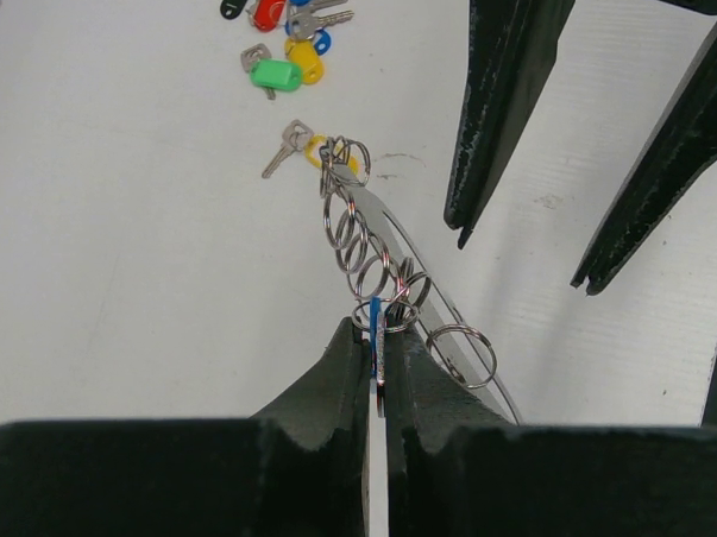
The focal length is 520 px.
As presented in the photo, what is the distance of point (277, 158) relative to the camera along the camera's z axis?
408mm

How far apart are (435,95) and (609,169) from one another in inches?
5.21

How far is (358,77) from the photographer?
0.40 meters

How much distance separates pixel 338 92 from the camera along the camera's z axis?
0.40 metres

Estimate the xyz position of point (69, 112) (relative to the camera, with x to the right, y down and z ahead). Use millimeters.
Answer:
(-268, -145, 492)

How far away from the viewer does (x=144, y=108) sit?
0.46 meters

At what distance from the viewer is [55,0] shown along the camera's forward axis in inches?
20.51

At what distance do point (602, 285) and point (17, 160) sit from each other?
1.820ft

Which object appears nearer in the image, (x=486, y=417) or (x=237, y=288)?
(x=486, y=417)

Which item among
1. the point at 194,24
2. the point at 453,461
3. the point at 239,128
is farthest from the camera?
the point at 194,24

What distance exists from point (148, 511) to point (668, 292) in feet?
1.11

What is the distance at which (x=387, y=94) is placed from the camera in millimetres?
386

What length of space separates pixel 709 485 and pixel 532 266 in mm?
318

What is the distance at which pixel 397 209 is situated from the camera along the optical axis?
0.37 m

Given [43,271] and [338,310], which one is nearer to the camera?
[338,310]

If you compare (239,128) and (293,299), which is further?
(239,128)

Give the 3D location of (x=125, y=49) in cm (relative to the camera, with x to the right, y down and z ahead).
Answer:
(-21.2, -20.0, 48.0)

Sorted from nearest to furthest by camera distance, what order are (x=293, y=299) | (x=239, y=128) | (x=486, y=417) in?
(x=486, y=417)
(x=293, y=299)
(x=239, y=128)

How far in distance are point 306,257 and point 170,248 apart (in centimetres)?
12.2

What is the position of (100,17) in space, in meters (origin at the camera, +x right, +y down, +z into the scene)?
(-0.243, -0.237, 0.497)

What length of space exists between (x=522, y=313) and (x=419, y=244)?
0.278ft

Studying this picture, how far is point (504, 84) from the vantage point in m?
0.11

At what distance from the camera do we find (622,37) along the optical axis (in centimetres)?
33.5
